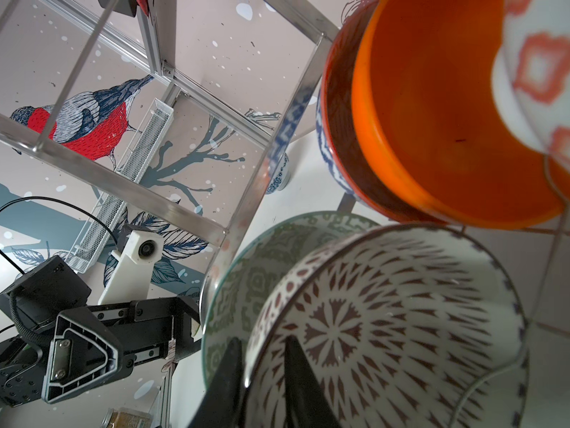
left or right of the jaws: the white dark-dotted round bowl at column 400, row 309 right
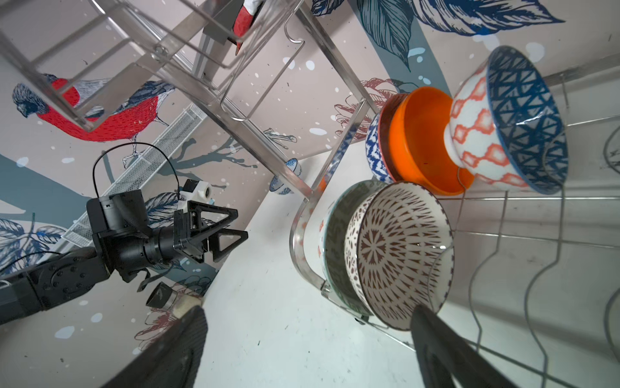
left or right of the jaws: the rack at column 162, row 62 left
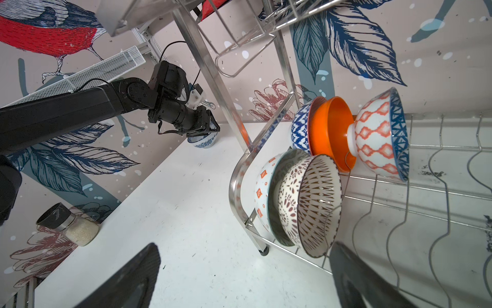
left or right of the jaws: the white dark-dotted round bowl at column 310, row 193 right
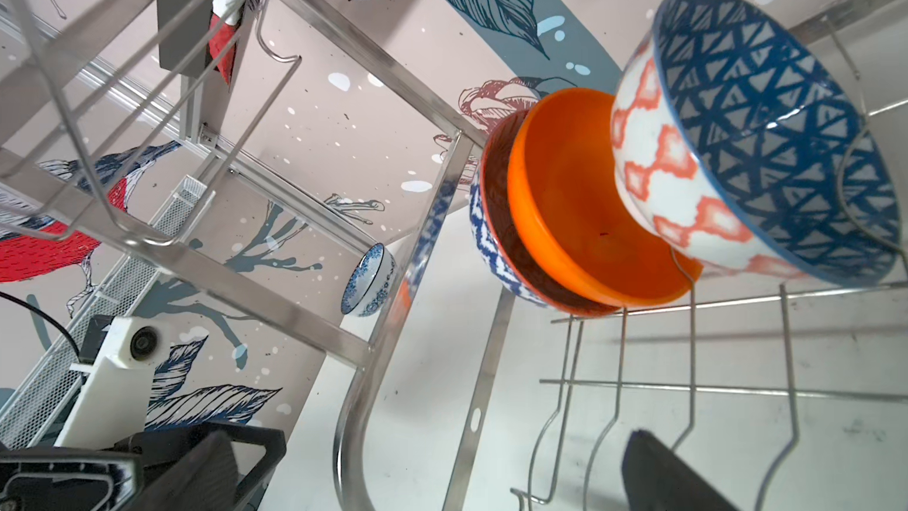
left or right of the jaws: the triangle-patterned bowl at column 733, row 117 right
